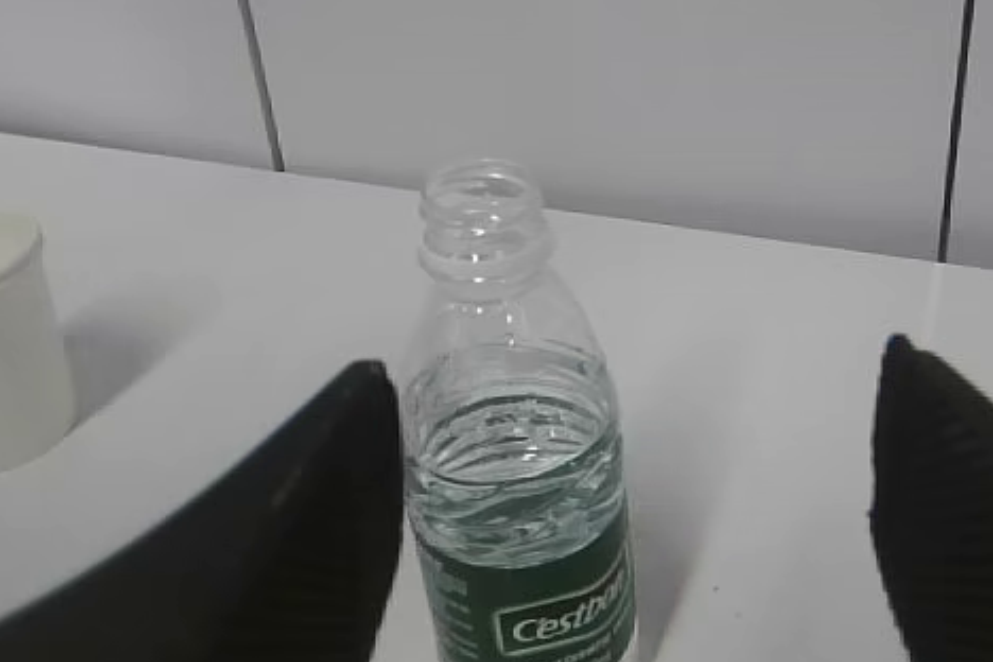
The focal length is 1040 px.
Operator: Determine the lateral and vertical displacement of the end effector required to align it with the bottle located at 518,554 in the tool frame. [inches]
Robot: 1.1in left and 4.8in down
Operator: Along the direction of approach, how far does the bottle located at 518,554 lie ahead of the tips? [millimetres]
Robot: 107mm
